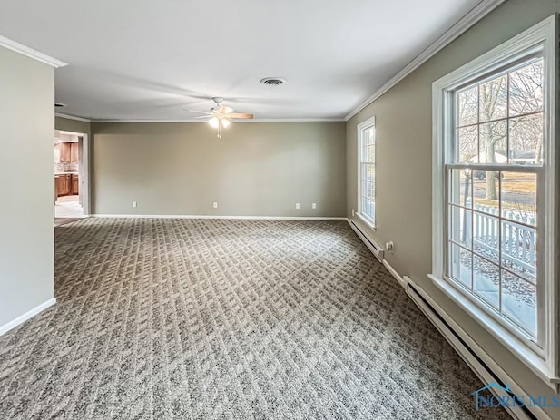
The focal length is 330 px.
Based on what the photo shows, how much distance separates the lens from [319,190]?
799 cm

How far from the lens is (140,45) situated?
2903mm

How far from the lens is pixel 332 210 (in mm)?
8034

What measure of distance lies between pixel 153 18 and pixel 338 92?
3130mm

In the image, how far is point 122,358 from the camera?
7.49ft

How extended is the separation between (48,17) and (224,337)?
2.71 metres

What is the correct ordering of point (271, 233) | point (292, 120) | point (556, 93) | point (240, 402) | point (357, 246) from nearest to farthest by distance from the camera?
1. point (556, 93)
2. point (240, 402)
3. point (357, 246)
4. point (271, 233)
5. point (292, 120)

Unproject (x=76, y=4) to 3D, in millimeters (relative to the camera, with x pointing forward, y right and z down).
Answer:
(2164, -1351, -1370)

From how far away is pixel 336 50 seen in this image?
3.01m

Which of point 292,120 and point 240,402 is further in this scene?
point 292,120

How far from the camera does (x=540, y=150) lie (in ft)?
5.64

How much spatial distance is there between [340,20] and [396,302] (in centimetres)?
254

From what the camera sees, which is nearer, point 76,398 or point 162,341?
point 76,398

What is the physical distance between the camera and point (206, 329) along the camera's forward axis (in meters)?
2.71

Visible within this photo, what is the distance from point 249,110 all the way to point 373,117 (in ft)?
8.35

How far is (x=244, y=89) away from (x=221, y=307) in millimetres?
3025

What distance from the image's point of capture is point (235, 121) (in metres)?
7.87

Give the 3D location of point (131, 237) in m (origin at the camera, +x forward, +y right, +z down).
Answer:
(6.15, -2.81, 0.51)

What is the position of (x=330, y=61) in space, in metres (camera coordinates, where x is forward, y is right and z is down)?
(3.34, 0.52, -1.53)

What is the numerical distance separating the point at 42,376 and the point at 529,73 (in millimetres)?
3452

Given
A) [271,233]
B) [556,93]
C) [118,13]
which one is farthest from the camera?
[271,233]

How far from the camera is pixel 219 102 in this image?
207 inches

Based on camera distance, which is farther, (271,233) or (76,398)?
(271,233)
